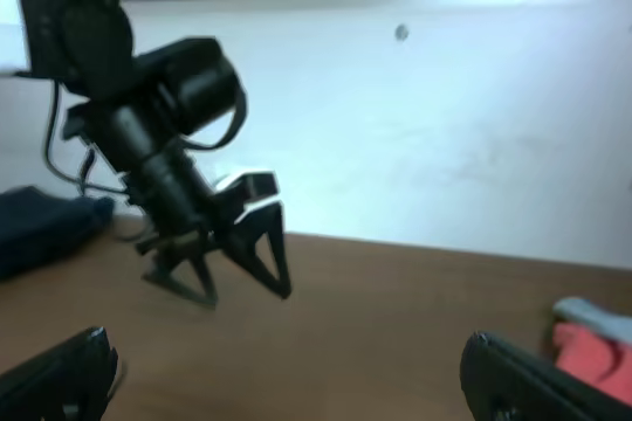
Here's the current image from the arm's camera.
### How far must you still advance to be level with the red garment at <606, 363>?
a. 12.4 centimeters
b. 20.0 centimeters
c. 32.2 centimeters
b

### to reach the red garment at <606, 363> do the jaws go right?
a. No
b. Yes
b

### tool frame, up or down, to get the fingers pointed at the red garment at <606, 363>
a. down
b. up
a

